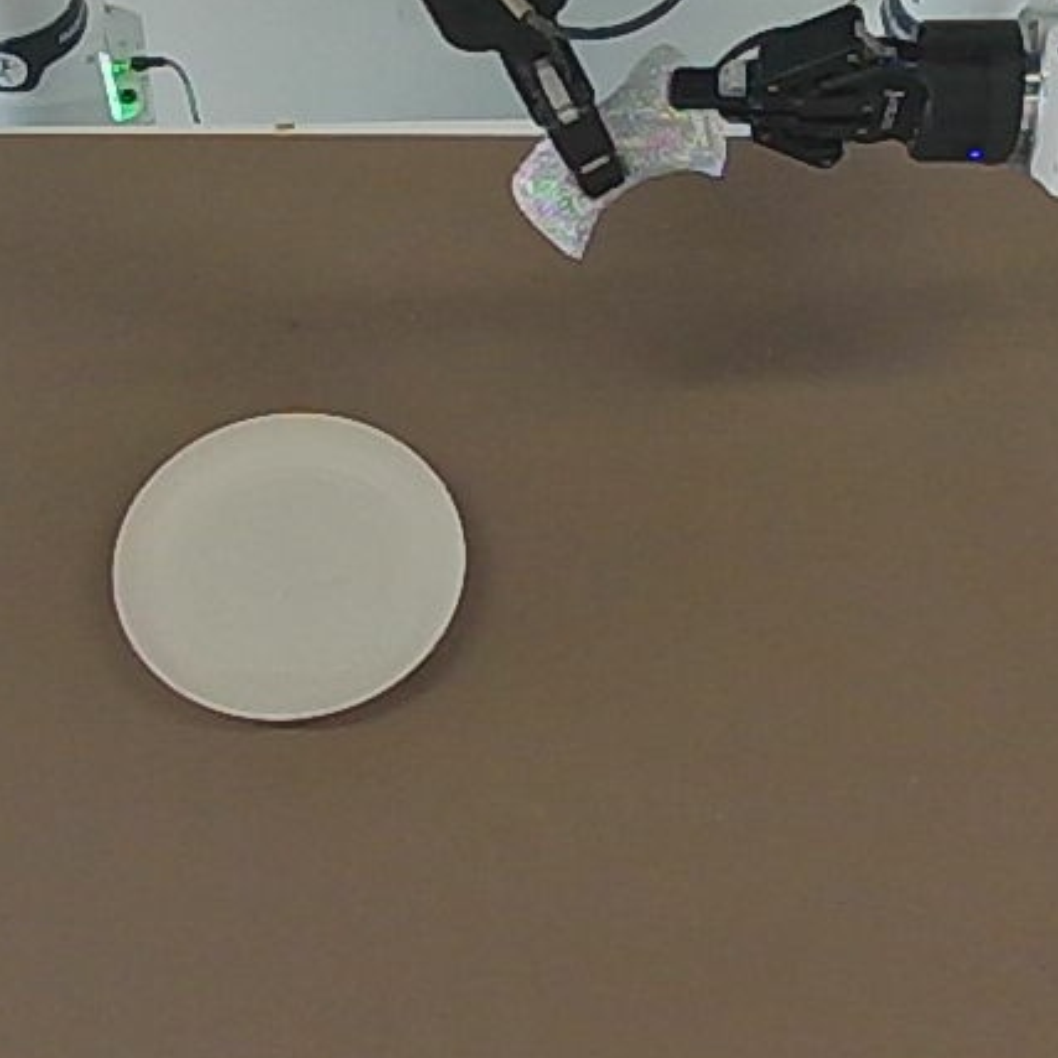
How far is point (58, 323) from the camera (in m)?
1.128
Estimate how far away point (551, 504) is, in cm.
104.3
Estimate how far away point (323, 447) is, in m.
1.047
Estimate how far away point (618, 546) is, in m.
1.021
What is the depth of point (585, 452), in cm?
107.0
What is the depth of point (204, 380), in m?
1.101
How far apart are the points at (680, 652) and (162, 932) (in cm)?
35.8
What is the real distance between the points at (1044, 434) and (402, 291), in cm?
47.7
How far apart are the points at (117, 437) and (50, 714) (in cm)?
21.1
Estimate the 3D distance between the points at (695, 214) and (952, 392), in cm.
24.7
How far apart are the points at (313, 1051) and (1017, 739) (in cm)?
46.4
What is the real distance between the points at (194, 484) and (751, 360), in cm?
41.2
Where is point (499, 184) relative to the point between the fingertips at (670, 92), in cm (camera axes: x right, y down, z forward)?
-9.2, 4.4, 3.6
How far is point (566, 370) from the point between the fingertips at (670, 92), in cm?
32.6
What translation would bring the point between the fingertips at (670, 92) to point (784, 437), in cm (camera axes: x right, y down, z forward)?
11.1, 18.7, 25.8
